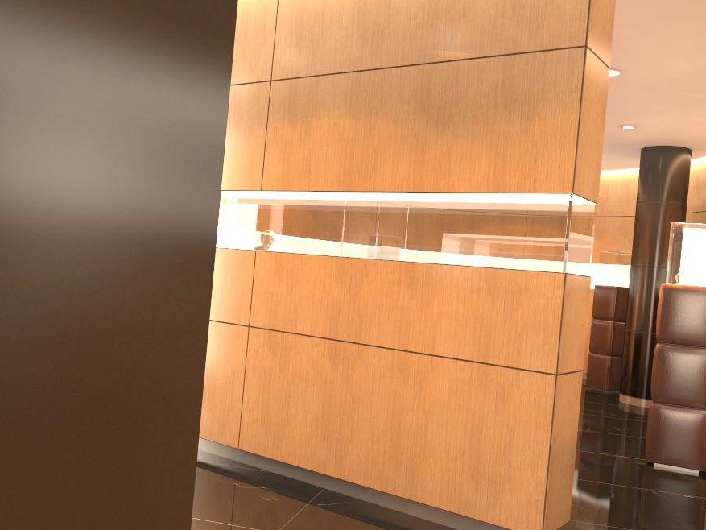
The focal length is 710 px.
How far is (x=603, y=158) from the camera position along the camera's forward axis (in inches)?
399

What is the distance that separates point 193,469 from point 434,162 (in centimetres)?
342

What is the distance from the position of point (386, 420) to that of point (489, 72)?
205cm

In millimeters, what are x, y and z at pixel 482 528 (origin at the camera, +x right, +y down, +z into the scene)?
(698, 1419, 3810)

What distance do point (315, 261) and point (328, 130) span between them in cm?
83

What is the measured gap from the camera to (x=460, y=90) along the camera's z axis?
13.1ft

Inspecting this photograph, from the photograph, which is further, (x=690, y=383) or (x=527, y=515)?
(x=690, y=383)

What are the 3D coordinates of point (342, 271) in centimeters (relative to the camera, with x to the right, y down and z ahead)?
(-6, 4, 440)

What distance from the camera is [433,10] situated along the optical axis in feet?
13.6

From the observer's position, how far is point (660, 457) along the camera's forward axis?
18.7 ft

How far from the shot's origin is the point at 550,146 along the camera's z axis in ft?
12.0

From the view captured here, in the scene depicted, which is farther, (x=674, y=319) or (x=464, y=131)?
(x=674, y=319)

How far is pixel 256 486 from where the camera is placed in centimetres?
438

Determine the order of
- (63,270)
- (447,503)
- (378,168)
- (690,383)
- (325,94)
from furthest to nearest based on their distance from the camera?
1. (690,383)
2. (325,94)
3. (378,168)
4. (447,503)
5. (63,270)

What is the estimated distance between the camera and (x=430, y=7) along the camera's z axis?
163 inches

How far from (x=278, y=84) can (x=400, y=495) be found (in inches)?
108

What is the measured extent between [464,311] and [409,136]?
108cm

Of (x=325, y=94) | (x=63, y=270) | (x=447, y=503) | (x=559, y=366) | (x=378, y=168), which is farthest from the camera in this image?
(x=325, y=94)

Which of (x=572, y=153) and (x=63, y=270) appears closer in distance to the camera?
(x=63, y=270)

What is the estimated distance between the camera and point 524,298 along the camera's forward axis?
3.70 metres

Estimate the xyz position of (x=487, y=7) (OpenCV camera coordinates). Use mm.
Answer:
(740, -1415, 3930)

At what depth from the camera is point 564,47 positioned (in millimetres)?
3654

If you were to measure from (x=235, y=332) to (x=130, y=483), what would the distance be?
166 inches
